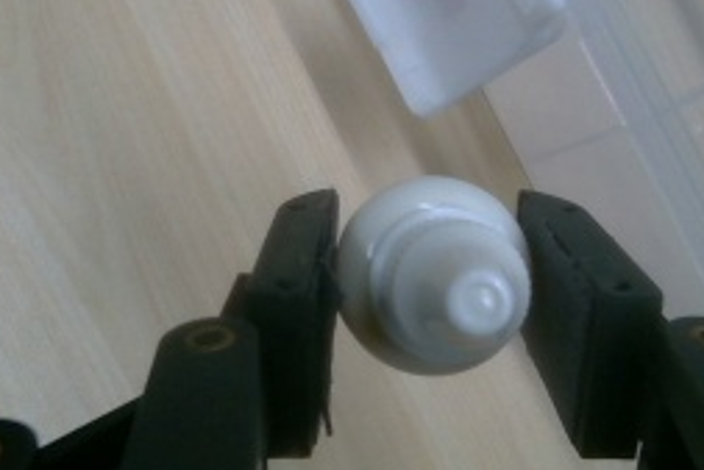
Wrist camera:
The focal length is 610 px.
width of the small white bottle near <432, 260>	1.1 in
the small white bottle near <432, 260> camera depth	3.1 in
